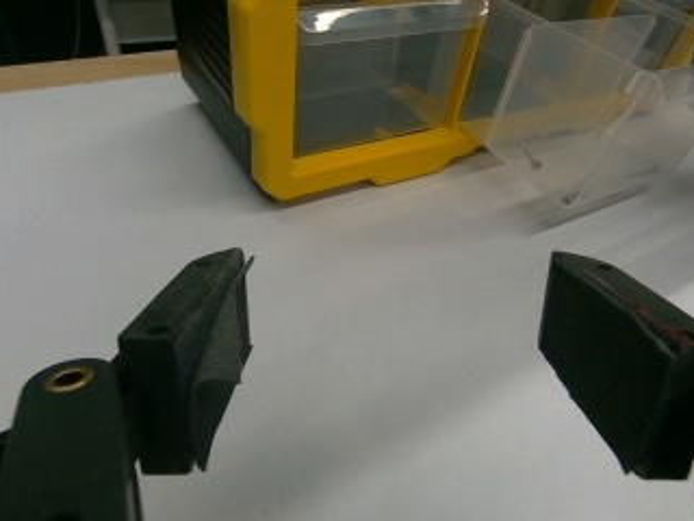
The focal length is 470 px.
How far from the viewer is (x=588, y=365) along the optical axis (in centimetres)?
8.6

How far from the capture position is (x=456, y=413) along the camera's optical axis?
7.52 inches

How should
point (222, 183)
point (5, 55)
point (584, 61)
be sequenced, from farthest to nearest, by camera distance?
point (5, 55) → point (222, 183) → point (584, 61)

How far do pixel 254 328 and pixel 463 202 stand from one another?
159 mm

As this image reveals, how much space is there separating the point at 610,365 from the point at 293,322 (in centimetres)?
15.3

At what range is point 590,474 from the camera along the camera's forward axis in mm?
178

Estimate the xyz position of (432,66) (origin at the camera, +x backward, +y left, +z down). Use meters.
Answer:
(-0.274, -0.050, -0.113)

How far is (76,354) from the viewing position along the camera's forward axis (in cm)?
19.0

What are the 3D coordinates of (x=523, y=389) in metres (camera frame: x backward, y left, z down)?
(-0.203, -0.077, 0.056)

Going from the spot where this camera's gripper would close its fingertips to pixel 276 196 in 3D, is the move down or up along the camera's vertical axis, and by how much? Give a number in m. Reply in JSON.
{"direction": "up", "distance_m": 0.042}

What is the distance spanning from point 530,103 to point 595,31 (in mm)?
75

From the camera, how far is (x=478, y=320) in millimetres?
229

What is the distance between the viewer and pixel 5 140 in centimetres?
29.1

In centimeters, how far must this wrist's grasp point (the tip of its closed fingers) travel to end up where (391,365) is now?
9.9

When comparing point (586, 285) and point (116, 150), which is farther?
point (116, 150)

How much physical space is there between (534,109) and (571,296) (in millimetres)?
197

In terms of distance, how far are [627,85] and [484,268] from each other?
0.108m

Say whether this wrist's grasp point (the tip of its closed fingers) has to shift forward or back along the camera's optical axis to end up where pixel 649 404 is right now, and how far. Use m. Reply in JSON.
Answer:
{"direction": "back", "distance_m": 0.043}

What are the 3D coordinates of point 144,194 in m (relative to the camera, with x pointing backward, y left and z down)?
(-0.268, 0.115, -0.038)

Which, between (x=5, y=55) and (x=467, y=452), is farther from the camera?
(x=5, y=55)

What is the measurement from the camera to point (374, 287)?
23.7cm

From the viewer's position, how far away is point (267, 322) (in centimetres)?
21.4

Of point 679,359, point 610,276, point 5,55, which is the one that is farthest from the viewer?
point 5,55

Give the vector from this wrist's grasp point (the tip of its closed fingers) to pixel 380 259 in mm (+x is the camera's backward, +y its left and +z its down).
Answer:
(-138, -8, -8)

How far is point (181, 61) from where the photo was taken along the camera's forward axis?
318 millimetres

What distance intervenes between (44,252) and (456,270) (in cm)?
20.7
